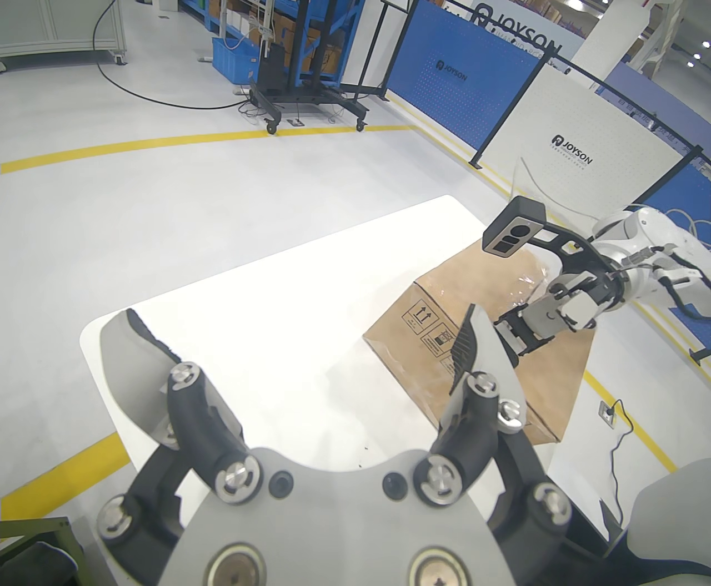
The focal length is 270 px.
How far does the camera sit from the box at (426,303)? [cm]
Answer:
32.8
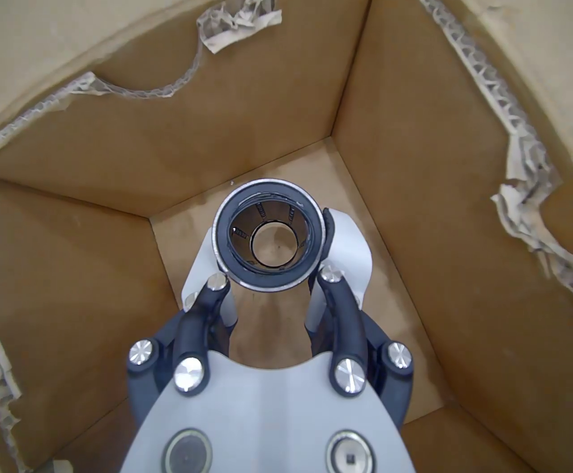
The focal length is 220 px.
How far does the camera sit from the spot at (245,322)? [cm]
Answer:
21.0
